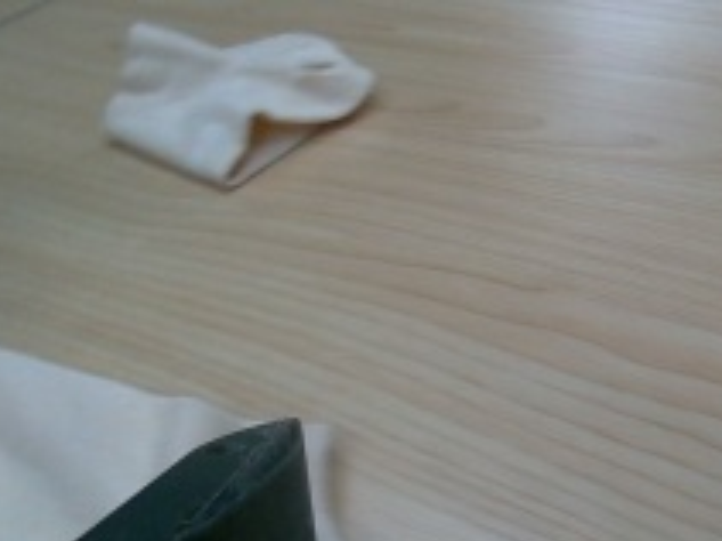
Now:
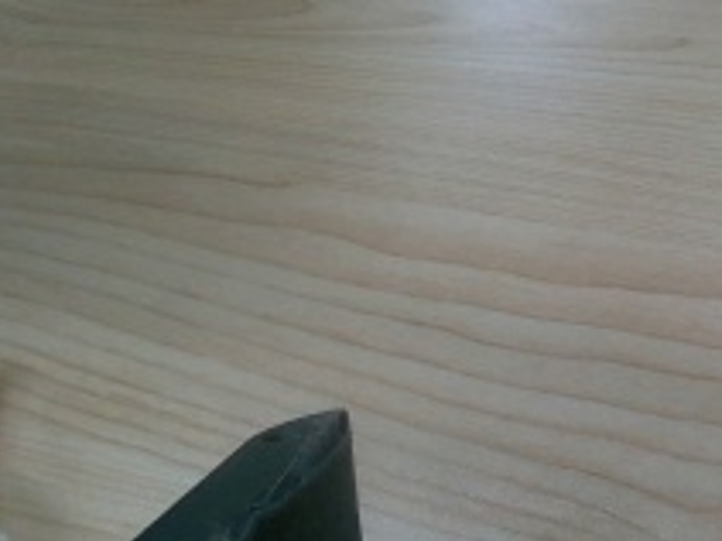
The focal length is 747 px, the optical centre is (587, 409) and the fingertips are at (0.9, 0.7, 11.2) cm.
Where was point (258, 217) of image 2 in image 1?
[521, 317]
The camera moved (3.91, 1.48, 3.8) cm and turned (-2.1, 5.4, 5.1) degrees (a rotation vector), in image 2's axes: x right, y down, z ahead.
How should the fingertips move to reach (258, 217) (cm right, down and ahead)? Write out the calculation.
Same point in image 1: (521, 317)
Lens distortion: small
With the camera's turn undone = (521, 317) rotated by (2.1, -5.4, -5.1) degrees = (439, 297)
Disparity in x = 439 - 258 = 181 px
Pixels from centre = 439 - 587 = -148 px
Depth = (focal length · move right - pixels from centre · move ahead) / disparity = (747 · 3.91 - (-148) · 3.8) / 181 = (2920.77 - (-562.4)) / 181 = 3483.17 / 181 = 19.2 cm
Right of the camera = (x - centre x) · depth / focal length = (258 - 587) · 19.2 / 747 = -8.5 cm
Down from the camera = (y - centre y) · depth / focal length = (217 - 409) · 19.2 / 747 = -4.9 cm
Offset = (right, down, depth) - fingertips = (-8.5, -4.9, 19.2) - (0.9, 0.7, 11.2) = (-9.4, -5.6, 8.0) cm
Is that point where the fingertips would close? no
